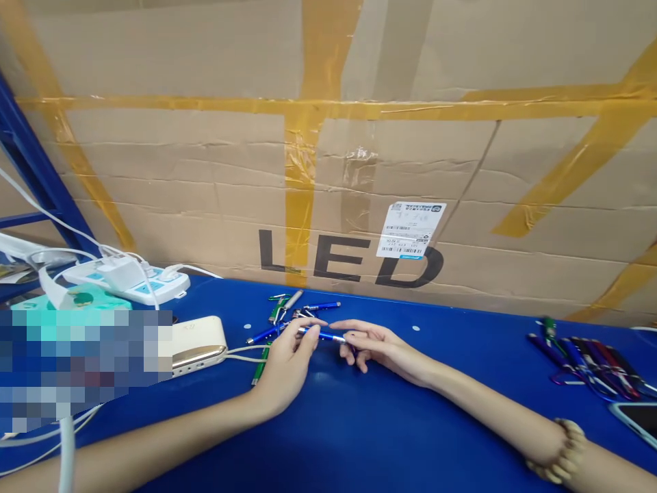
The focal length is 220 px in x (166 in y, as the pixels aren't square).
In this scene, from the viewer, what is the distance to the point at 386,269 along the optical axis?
41.2 cm

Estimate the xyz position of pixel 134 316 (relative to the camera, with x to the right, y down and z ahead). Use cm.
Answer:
(-28.4, 13.5, 28.5)

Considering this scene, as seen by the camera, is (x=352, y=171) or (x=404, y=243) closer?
(x=352, y=171)

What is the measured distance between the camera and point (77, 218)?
0.380m

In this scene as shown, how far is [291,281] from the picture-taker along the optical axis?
451 millimetres

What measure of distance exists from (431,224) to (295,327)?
10.99 inches

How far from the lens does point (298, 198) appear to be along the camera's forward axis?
339mm

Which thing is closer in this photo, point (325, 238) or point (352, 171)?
point (352, 171)

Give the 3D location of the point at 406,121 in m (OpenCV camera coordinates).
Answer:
(0.093, -0.200, 0.275)

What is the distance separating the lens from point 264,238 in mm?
396

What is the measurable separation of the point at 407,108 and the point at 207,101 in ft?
0.833

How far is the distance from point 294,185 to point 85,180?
37.9cm

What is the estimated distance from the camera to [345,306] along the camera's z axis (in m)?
0.405

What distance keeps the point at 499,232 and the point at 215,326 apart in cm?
45.7

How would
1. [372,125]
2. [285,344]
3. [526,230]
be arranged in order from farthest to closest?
[526,230] → [372,125] → [285,344]

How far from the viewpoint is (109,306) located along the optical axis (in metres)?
0.294

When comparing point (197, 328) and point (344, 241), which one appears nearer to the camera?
point (197, 328)

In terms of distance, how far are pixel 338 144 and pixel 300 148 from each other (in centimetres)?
5.2

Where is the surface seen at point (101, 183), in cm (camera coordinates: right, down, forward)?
(-40.3, -14.7, 34.1)

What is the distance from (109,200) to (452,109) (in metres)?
0.569

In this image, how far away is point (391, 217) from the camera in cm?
34.7

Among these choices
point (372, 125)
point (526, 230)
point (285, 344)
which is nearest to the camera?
point (285, 344)

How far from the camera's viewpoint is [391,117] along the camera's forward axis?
0.273m
